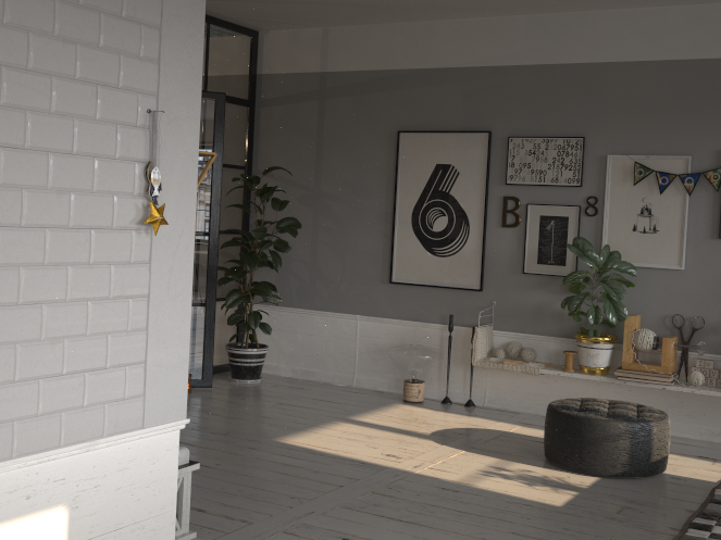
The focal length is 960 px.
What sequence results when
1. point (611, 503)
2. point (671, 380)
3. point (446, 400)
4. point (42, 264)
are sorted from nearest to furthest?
1. point (42, 264)
2. point (611, 503)
3. point (671, 380)
4. point (446, 400)

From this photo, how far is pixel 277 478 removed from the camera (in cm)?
514

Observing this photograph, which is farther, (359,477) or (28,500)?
(359,477)

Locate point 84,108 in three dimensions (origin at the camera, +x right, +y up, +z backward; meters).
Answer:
(-0.90, 0.53, -3.15)

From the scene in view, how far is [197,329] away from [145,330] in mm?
4095

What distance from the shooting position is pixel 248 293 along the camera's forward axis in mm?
7778

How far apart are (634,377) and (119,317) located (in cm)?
422

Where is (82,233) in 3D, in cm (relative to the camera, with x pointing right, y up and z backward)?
(-92, 12, -318)

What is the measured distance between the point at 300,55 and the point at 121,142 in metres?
5.15

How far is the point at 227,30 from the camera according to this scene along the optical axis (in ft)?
26.6

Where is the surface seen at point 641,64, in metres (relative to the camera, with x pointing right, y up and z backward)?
(1.99, 1.46, -6.77)

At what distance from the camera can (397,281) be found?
7783 mm

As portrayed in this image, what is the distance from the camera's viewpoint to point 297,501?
15.5 ft

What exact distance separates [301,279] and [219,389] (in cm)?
126

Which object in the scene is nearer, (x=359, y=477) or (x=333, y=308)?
(x=359, y=477)

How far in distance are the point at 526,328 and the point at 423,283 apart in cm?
92

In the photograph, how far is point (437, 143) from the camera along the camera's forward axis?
24.8 feet

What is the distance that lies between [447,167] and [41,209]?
485 cm

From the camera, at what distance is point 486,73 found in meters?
7.38

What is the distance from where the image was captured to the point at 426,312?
25.2 feet

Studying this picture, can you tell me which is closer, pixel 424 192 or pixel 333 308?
pixel 424 192

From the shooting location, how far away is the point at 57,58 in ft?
9.96

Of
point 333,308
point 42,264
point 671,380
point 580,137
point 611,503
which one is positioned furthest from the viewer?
point 333,308
